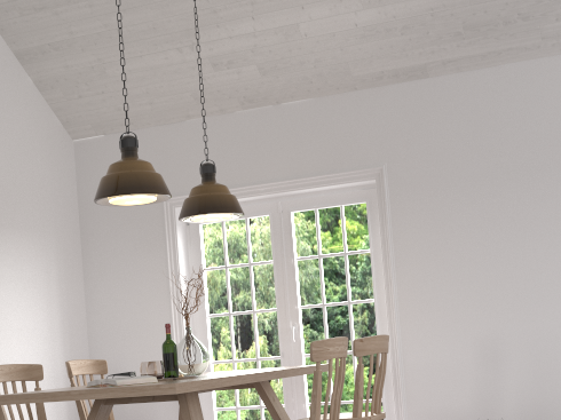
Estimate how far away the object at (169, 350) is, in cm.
549.2
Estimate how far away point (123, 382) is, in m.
5.026
